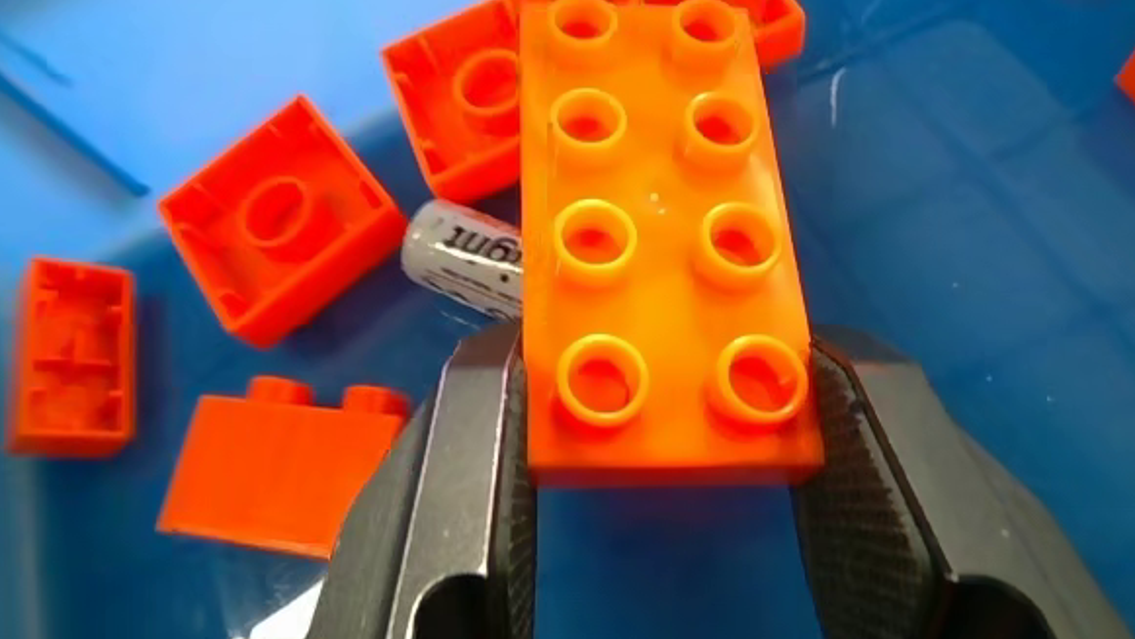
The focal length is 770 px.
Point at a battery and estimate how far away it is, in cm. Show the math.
Location: (465, 253)
Edges: (453, 297), (486, 216)
Apparent size = √((486 - 453)² + (297 - 216)²) = 87 px
Actual size ≈ 1.4 cm
Distance = focal length · actual size / apparent size = 770 · 1.4 / 87 = 12.4 cm
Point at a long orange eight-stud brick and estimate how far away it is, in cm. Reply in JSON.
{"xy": [665, 243], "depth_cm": 8.7}
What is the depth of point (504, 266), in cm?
11.4
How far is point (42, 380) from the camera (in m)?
0.121
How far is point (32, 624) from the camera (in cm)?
11.4
